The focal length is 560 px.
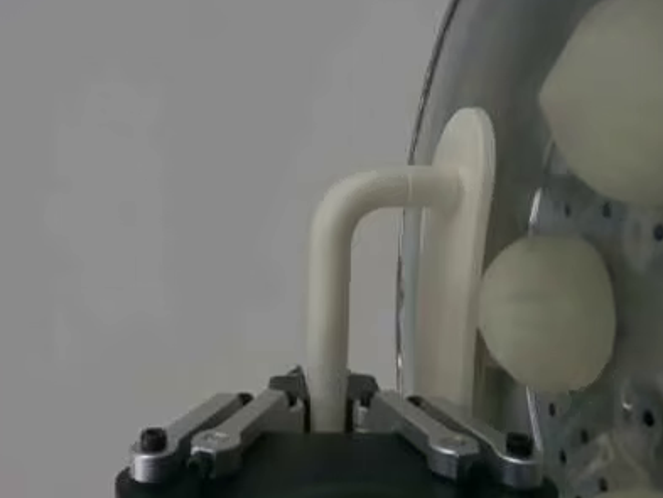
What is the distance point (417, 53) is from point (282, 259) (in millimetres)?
224

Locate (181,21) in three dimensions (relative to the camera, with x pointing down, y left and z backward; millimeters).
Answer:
(-199, 131, -474)

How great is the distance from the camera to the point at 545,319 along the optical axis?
24.2 cm

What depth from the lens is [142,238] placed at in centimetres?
50.6

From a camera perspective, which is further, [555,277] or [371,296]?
[371,296]

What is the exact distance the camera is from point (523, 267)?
0.811 ft

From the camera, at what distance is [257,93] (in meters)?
0.493

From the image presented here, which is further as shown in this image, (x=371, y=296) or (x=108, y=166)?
(x=371, y=296)

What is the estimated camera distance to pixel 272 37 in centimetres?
48.5

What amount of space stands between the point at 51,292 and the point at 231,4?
1.017 feet

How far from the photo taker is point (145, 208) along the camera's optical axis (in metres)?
0.501

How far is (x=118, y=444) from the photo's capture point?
0.534 metres

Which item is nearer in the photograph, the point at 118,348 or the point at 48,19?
the point at 48,19

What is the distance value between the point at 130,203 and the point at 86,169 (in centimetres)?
4.9

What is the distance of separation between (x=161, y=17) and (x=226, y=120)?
0.104 metres

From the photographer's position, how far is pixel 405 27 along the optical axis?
0.496 m

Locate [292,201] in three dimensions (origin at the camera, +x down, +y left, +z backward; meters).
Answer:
(-0.044, 0.037, -0.515)

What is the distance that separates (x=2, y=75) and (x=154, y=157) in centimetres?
15.0

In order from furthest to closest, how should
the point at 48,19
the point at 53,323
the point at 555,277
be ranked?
1. the point at 53,323
2. the point at 48,19
3. the point at 555,277

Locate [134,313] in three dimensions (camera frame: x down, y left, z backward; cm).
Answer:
(6.1, 18.8, -51.6)

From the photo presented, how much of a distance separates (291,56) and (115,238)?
230 mm

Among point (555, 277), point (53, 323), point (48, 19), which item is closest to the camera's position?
point (555, 277)

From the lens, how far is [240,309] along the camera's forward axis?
527 mm
